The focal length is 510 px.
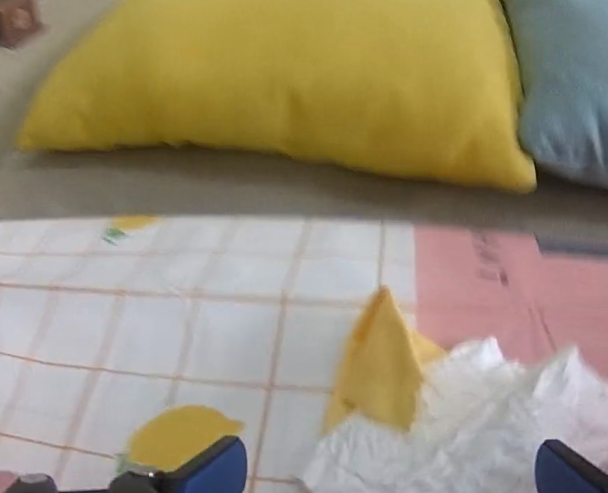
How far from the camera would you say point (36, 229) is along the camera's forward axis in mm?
365

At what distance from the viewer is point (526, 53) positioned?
0.360 meters

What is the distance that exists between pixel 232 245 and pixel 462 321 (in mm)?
150

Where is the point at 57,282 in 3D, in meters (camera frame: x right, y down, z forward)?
(-0.163, 0.018, 0.311)

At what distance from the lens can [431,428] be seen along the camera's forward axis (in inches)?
7.37

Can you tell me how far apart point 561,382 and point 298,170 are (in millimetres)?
262

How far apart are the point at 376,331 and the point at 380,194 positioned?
15.8cm

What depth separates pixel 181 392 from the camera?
0.244 m

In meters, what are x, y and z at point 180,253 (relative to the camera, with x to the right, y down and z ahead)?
(-0.079, 0.003, 0.321)

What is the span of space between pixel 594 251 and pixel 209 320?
251 millimetres

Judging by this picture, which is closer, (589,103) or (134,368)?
(134,368)

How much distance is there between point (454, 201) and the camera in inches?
13.86

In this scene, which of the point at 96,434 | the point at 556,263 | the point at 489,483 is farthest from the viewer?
the point at 556,263

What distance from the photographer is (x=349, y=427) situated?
0.209m

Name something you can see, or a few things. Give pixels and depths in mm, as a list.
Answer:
- crumpled white paper (469, 445): 167 mm

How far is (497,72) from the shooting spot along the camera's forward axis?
33.6 centimetres

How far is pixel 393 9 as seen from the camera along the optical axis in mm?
359

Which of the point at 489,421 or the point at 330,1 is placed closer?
the point at 489,421
